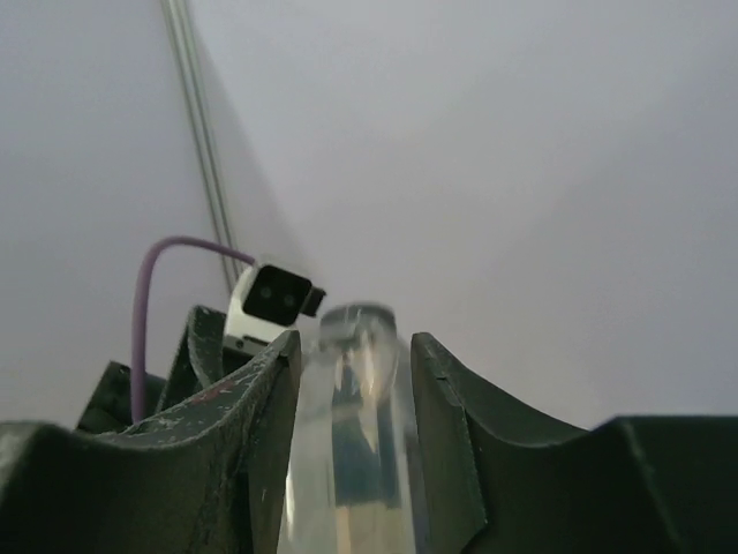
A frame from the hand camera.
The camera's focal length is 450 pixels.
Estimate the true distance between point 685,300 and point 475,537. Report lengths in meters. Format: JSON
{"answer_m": 0.561}
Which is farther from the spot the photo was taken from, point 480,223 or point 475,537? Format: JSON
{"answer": "point 480,223"}
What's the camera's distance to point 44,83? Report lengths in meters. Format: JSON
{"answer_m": 0.712}
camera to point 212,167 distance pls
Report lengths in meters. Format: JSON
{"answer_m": 0.939}
